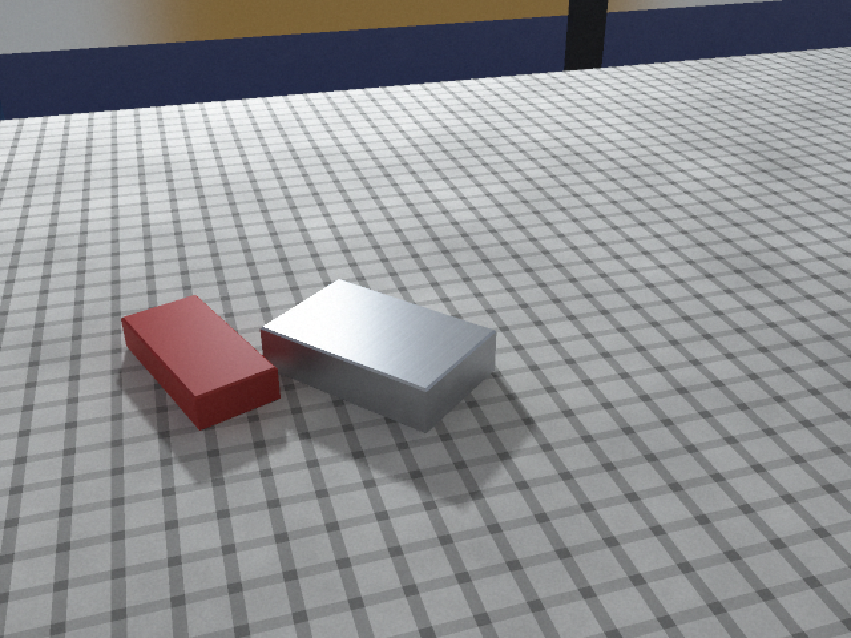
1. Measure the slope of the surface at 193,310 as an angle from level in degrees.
approximately 0 deg
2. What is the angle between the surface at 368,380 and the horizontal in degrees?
approximately 90 deg
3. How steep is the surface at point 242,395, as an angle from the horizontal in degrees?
approximately 90 deg
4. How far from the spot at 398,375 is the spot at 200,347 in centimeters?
approximately 7 cm
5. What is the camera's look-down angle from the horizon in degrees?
approximately 30 deg
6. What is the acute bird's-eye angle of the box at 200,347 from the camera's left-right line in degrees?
approximately 53 deg
